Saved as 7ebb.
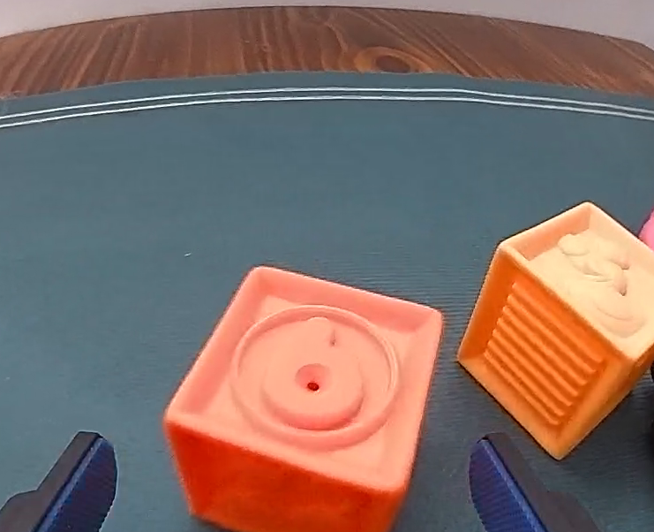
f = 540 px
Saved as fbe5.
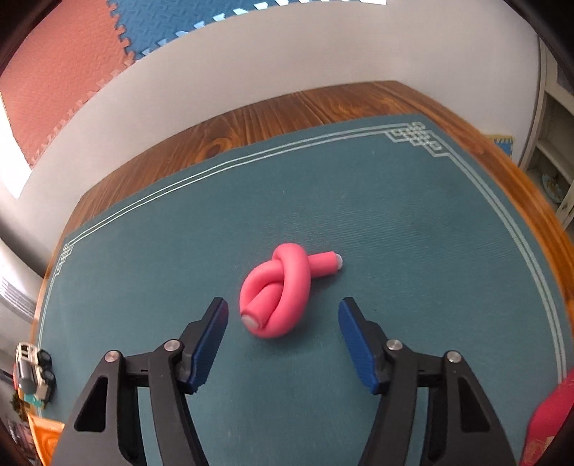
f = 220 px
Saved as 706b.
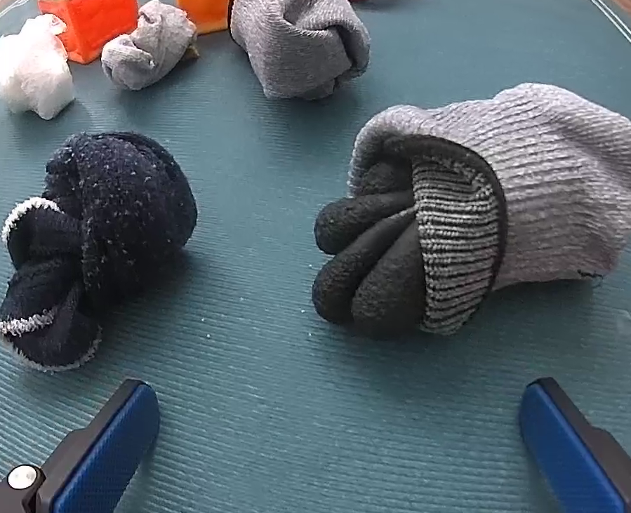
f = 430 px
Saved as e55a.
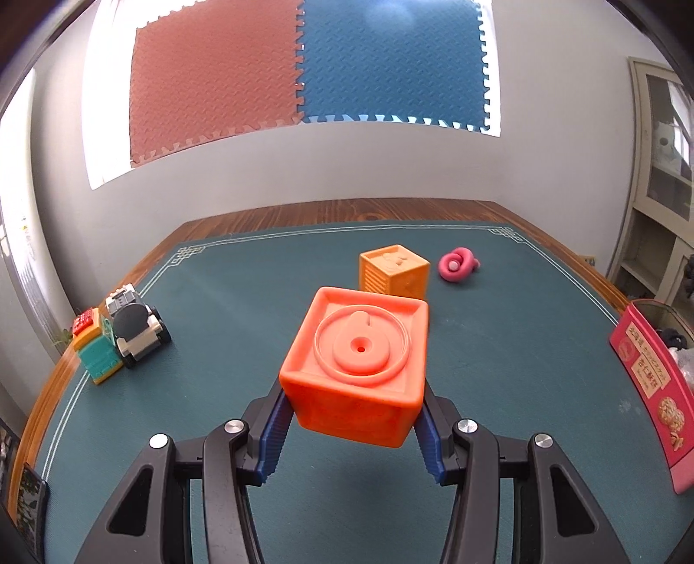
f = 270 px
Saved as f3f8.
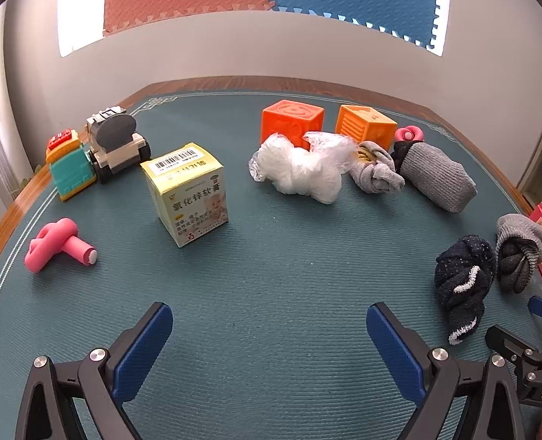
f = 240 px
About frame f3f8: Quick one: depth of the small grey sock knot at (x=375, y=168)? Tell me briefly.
Around 199 mm.
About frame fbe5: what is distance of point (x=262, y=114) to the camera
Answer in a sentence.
The camera is 366 mm from point (x=262, y=114).
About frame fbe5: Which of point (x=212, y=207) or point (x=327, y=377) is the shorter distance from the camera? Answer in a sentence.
Point (x=327, y=377) is in front.
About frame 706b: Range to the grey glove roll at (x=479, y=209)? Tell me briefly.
Somewhere near 94 mm.
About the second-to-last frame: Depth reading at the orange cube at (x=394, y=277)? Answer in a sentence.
I'd say 255 mm.
